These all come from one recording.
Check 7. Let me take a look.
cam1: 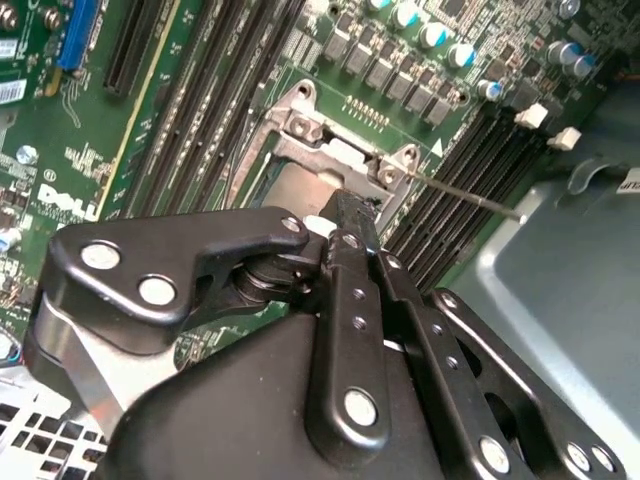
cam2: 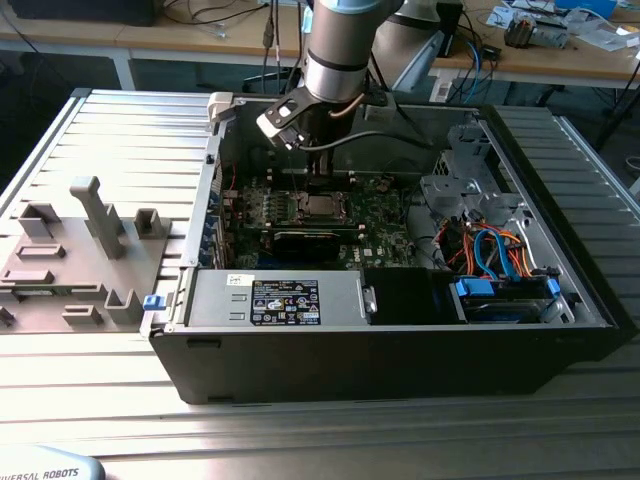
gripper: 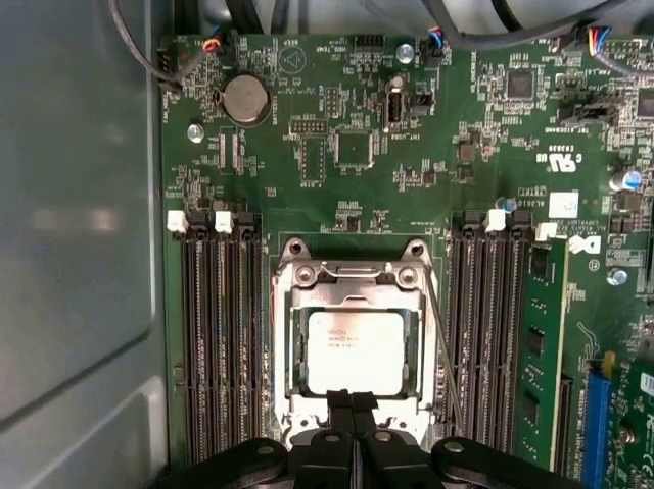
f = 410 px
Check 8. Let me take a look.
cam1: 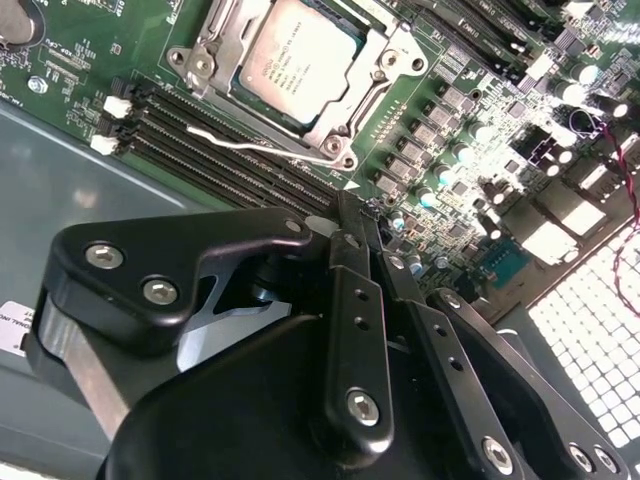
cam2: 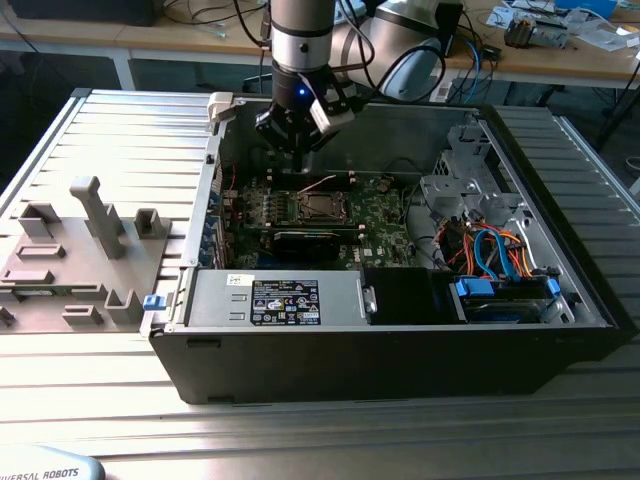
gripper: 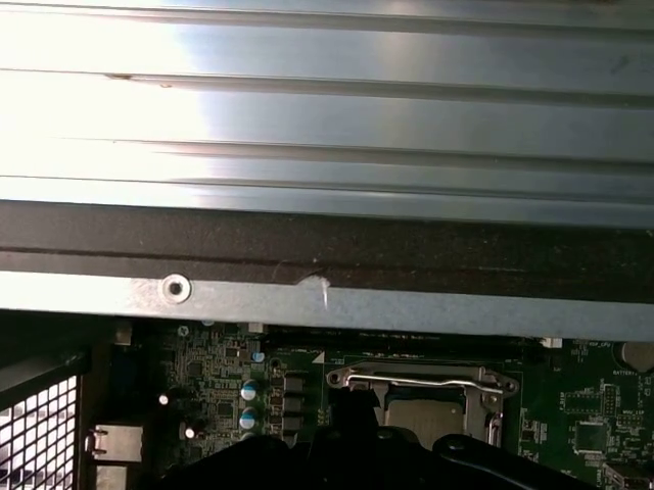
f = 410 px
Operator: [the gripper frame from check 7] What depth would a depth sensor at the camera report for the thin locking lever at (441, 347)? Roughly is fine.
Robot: Approximately 7 in.
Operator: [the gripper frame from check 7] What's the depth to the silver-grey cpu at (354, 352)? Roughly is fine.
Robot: 7 in or so.
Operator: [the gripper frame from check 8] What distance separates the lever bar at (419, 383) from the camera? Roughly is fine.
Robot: It's about 8 in away.
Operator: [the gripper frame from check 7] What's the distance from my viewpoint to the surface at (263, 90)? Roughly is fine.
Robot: 7 in.
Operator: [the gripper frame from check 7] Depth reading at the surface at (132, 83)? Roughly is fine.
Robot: About 6 in from the camera.
